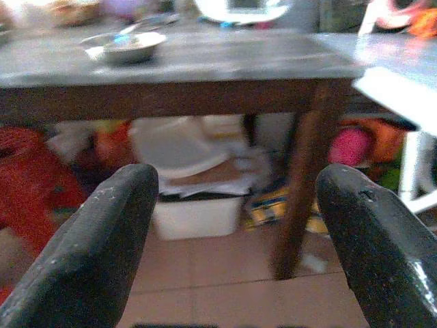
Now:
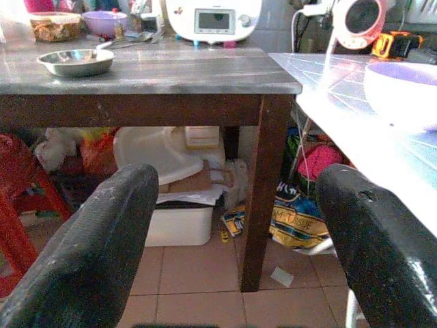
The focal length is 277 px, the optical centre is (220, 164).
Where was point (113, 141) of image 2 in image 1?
[128, 132]
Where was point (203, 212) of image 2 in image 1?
[228, 202]
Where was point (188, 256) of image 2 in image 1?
[215, 247]
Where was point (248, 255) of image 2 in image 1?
[285, 244]
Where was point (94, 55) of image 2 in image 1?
[134, 40]
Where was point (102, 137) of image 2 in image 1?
[117, 128]
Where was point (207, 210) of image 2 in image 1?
[233, 199]
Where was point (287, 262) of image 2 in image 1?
[315, 248]
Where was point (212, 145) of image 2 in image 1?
[234, 133]
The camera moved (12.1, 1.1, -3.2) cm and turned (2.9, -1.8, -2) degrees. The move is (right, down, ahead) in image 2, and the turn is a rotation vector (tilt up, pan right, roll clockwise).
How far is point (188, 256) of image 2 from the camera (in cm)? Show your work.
In image 1: (215, 247)
Lens distortion: small
Without the rotation = (215, 247) rotated by (-2.9, 1.8, 2) degrees = (221, 262)
Disparity in x = 221 - 188 = 33 px
Pixels from centre = 221 - 220 = 1 px
Depth = (focal length * move right - pixels from centre * move ahead) / disparity = (277 * 12.1 - 1 * (-3.2)) / 33 = (3351.7 - (-3.2)) / 33 = 3354.9 / 33 = 101.7 cm
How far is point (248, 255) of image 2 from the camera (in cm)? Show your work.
In image 1: (285, 244)
Lens distortion: small
Without the rotation = (285, 244) rotated by (-2.9, 1.8, 2) degrees = (292, 263)
Disparity in x = 292 - 248 = 44 px
Pixels from centre = 292 - 220 = 72 px
Depth = (focal length * move right - pixels from centre * move ahead) / disparity = (277 * 12.1 - 72 * (-3.2)) / 44 = (3351.7 - (-230.4)) / 44 = 3582.1 / 44 = 81.4 cm
